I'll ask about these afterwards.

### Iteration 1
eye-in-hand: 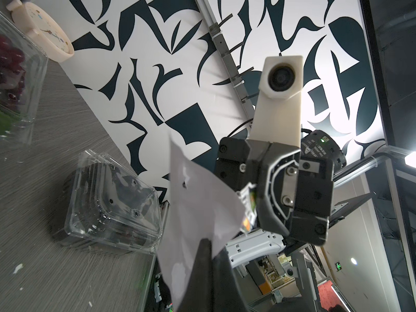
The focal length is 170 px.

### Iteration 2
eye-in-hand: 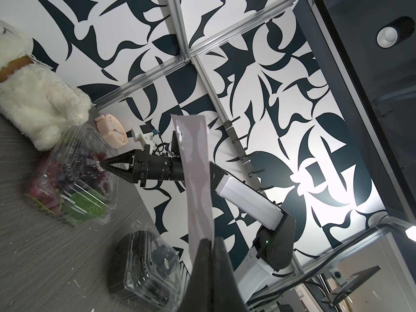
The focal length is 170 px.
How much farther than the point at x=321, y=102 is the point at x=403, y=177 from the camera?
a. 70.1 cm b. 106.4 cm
b. 106.4 cm
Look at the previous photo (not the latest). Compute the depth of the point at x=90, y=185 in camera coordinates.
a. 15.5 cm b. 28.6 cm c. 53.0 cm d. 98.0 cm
b. 28.6 cm
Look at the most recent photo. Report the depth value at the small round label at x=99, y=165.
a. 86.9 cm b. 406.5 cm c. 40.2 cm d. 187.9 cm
c. 40.2 cm
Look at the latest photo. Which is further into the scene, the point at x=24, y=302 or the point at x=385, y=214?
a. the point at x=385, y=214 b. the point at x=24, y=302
a. the point at x=385, y=214
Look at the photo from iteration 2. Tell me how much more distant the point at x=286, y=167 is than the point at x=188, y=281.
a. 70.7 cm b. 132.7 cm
a. 70.7 cm
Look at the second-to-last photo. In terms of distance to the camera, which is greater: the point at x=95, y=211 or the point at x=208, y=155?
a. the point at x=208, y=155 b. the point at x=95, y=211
a. the point at x=208, y=155
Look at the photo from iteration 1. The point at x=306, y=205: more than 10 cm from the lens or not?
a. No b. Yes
b. Yes
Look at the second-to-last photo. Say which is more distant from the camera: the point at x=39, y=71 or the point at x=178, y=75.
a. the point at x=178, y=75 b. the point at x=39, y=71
a. the point at x=178, y=75
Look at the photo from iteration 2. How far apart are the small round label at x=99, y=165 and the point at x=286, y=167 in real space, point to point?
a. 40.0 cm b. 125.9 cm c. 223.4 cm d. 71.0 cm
d. 71.0 cm
